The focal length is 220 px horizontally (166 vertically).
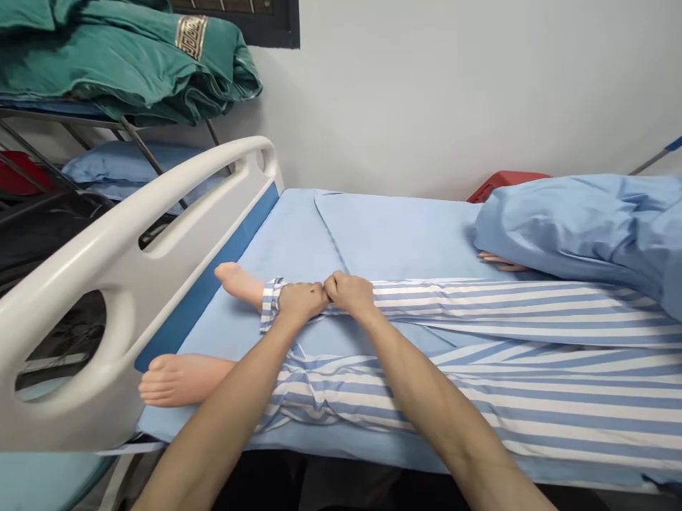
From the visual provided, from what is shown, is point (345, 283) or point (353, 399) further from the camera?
point (345, 283)

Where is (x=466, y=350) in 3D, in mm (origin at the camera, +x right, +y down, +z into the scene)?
(250, 252, 444)

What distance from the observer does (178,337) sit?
388 millimetres

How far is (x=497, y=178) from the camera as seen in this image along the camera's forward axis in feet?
3.738

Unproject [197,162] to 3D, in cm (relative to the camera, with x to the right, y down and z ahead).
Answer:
(-26.3, -22.4, 40.2)

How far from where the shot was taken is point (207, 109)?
31.55 inches

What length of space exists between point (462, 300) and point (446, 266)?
0.715 ft

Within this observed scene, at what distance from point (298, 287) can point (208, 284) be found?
199 millimetres

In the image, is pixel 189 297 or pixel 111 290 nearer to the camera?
pixel 111 290

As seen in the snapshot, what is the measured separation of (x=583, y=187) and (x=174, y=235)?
2.602 ft

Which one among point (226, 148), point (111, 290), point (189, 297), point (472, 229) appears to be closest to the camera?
point (111, 290)

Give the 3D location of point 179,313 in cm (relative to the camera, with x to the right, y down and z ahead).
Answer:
(-28.5, 13.5, 38.6)

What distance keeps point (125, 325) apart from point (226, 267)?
0.159 metres

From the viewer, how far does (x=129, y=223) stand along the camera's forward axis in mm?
280

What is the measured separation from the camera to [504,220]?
0.546 meters

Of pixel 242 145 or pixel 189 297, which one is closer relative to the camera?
pixel 189 297

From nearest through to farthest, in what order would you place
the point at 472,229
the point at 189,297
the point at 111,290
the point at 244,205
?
the point at 111,290 → the point at 189,297 → the point at 244,205 → the point at 472,229

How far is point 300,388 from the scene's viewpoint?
0.309 meters

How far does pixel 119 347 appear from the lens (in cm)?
29.2

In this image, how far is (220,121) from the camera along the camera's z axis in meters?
0.954

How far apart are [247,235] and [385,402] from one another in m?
0.557

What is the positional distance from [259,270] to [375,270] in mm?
296

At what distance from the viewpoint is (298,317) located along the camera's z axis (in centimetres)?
36.3
